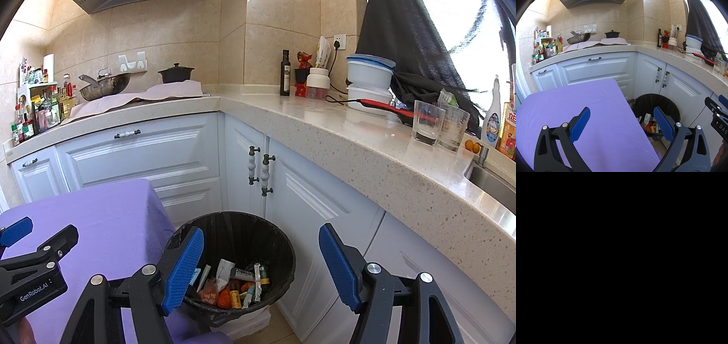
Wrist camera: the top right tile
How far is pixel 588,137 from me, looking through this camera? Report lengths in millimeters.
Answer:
Somewhere near 188mm.
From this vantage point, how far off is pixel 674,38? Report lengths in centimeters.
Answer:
Roughly 64cm.
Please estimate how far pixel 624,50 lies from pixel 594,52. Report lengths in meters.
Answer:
It's about 0.27m.
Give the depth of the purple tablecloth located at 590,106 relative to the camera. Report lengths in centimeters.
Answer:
30cm or so.
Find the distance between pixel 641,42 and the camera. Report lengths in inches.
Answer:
32in.
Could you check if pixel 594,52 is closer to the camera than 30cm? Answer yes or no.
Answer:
no
